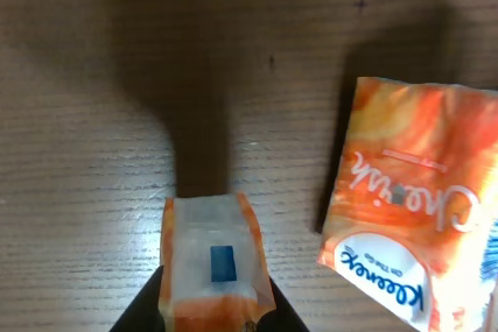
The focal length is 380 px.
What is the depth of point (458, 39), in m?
0.142
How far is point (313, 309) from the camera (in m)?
0.170
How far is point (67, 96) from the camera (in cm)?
13.9
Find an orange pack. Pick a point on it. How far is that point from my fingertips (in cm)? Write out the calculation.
Where the fingertips would meet: at (200, 287), depth ≈ 9.5 cm
Orange pack: at (443, 146), depth ≈ 10.7 cm
Forward = object depth - fingertip depth = 10.7 - 9.5 = 1.2 cm
Right of the fingertips ≈ 6.9 cm
Down from the fingertips ≈ -3.6 cm
Distance = sqrt(forward^2 + right^2 + down^2) = sqrt(1.2^2 + 6.9^2 + (-3.6)^2) = 7.9 cm
